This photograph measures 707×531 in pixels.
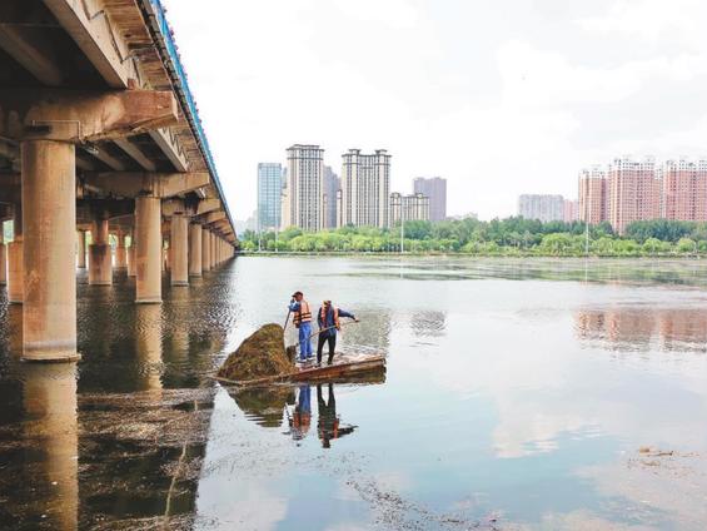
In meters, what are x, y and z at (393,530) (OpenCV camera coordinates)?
(0.42, 2.77, 8.46)

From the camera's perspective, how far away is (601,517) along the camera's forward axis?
29.6ft

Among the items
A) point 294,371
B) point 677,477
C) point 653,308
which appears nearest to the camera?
point 677,477

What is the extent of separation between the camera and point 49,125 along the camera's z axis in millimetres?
18637

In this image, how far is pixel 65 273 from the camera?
1937 cm

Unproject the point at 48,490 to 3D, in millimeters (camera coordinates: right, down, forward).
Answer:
(-3593, 2643, 9434)

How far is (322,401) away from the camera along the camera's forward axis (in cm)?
1511

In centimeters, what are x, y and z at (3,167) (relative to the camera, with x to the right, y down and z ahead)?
(-1577, -442, 3605)

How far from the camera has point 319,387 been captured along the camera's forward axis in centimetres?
1647

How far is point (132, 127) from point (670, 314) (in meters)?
25.6

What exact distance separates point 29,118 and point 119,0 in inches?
186

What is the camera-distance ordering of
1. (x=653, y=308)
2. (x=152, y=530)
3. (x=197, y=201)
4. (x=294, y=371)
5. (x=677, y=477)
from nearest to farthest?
(x=152, y=530) → (x=677, y=477) → (x=294, y=371) → (x=653, y=308) → (x=197, y=201)

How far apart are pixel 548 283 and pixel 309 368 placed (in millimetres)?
50080

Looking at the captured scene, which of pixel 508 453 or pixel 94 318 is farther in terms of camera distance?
pixel 94 318

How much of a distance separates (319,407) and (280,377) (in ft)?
7.74

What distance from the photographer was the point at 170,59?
20609 millimetres

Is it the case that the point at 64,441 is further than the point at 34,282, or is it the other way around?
the point at 34,282

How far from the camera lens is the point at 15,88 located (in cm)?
1857

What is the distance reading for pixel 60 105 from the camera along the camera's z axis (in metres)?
18.8

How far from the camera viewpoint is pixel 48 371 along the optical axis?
18.0 meters

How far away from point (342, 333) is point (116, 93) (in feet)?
36.5

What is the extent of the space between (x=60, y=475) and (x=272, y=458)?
277cm

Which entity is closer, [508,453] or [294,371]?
[508,453]
